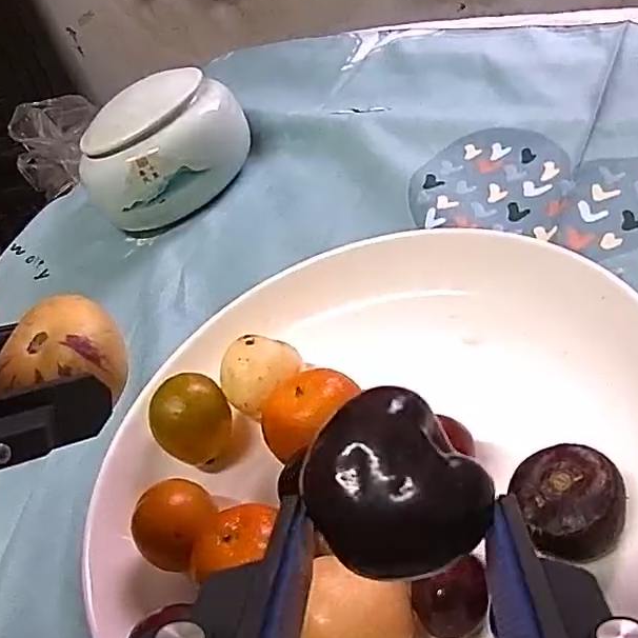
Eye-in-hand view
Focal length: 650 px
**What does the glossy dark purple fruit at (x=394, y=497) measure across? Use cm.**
3.4 cm

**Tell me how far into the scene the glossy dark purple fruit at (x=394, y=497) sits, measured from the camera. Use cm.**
10.9 cm

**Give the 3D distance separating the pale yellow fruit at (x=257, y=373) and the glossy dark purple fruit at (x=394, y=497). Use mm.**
179 mm

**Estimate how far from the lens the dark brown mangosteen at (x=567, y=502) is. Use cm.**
20.2 cm

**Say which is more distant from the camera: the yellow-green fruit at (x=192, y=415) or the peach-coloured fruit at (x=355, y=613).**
the yellow-green fruit

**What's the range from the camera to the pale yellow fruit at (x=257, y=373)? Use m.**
0.276 m

